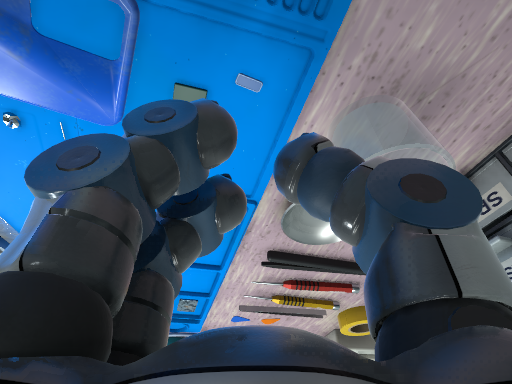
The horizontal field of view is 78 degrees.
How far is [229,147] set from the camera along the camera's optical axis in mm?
95

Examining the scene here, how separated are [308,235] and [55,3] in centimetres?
22.9

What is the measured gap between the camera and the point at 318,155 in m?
0.095

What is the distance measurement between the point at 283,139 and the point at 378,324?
14.8cm

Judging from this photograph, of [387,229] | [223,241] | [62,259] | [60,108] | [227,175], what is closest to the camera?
[62,259]

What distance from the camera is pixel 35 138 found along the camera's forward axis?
194 millimetres

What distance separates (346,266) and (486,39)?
0.733 feet

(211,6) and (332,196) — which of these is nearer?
(332,196)

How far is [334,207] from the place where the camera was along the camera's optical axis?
0.087m

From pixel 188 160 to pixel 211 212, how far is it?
0.94 inches

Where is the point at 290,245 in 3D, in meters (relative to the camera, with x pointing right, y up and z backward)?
(0.033, -0.052, -0.302)

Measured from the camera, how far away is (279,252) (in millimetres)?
306

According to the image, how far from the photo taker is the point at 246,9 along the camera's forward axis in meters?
0.144

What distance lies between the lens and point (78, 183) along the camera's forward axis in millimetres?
65

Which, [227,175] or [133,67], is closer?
[227,175]

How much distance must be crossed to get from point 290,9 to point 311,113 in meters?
0.062

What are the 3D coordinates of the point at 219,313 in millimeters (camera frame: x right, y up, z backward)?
(-49, -162, -418)

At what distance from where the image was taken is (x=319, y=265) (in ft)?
1.024

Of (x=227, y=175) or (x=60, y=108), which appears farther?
(x=60, y=108)

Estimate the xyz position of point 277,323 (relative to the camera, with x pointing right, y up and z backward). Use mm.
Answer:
(31, -191, -455)

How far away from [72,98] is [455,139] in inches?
9.41

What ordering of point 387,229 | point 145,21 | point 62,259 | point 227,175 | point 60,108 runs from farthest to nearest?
point 60,108, point 145,21, point 227,175, point 387,229, point 62,259

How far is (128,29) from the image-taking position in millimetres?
144
